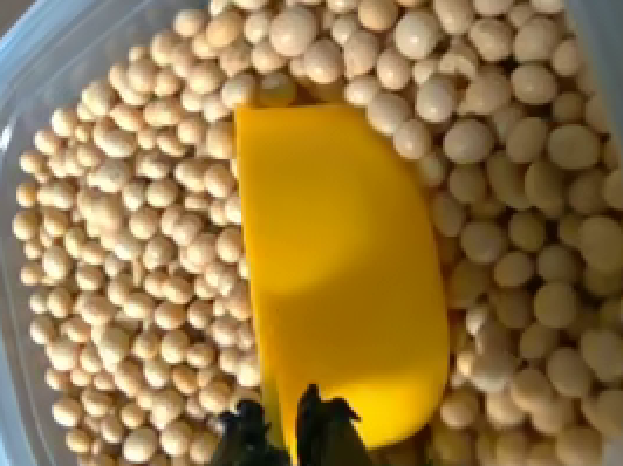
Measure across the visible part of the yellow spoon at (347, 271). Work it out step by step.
Actual span ≈ 3.0 cm
Endpoints: (248, 283), (439, 261)
Apparent span = sqrt((439 - 248)^2 + (283 - 261)^2) = 192 px
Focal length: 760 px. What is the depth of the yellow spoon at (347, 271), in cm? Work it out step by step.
Depth = focal length * actual span / apparent span = 760 * 3.0 / 192 = 11.9 cm
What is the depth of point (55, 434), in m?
0.175
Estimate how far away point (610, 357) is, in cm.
10.4
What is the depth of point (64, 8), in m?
0.148
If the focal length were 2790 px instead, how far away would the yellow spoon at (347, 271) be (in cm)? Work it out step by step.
Depth = focal length * actual span / apparent span = 2790 * 3.0 / 192 = 43.6 cm
